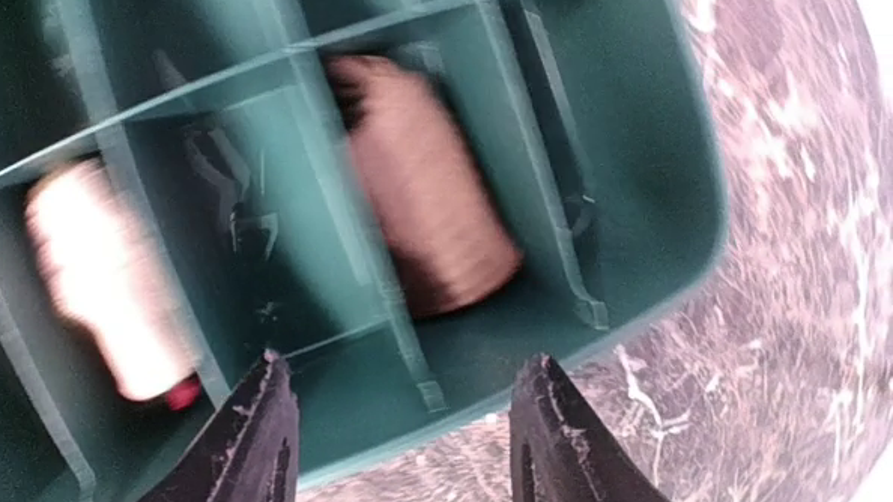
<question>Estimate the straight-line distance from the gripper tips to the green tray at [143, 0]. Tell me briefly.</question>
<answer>Approximately 189 millimetres.</answer>
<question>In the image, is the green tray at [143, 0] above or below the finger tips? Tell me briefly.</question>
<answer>In the image, the green tray at [143, 0] is above the finger tips.</answer>
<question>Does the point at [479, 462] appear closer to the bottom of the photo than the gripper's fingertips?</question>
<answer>Yes.</answer>
